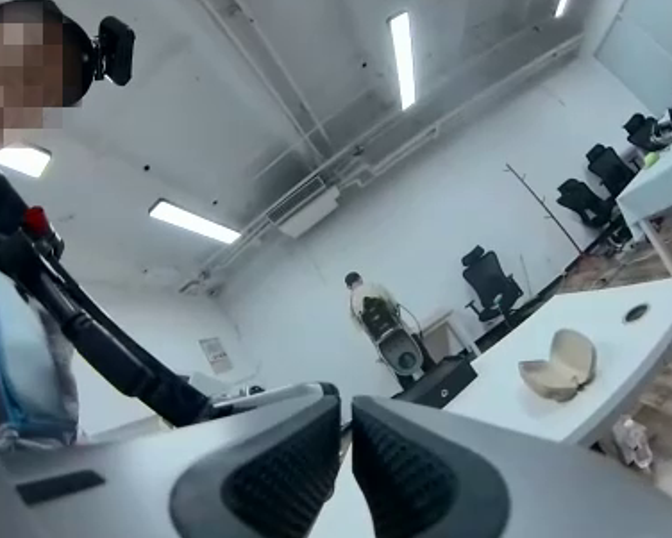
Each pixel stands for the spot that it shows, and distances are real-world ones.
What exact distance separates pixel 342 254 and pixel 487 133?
290.5 centimetres

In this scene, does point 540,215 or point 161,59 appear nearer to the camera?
point 161,59

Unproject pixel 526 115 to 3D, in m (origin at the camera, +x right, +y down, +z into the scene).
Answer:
(2.979, -2.403, 3.338)

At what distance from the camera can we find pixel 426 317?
3492 millimetres

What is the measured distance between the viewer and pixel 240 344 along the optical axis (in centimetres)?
415.5

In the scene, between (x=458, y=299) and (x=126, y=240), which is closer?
(x=126, y=240)

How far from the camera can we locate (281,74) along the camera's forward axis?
7.533 ft

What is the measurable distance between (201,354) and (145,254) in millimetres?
1474

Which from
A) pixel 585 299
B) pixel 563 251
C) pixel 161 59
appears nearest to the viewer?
pixel 585 299

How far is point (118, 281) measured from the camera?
2.751m

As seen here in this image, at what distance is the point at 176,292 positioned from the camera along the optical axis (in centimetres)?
361.4

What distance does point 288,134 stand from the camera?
2.868 meters

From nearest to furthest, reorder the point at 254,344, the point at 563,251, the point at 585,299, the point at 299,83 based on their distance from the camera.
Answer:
the point at 585,299, the point at 299,83, the point at 563,251, the point at 254,344

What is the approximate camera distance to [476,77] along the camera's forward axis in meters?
3.338

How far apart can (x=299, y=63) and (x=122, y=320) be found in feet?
10.992

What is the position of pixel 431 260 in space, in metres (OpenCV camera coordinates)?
(1.308, -0.119, 3.568)

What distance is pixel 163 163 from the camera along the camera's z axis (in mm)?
2285

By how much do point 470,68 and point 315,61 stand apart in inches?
104.79

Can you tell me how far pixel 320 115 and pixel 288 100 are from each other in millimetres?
592

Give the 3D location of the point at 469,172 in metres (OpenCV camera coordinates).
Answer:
(1.928, -1.396, 3.539)

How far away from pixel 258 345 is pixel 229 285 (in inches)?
44.61

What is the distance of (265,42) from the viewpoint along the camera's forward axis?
1802mm
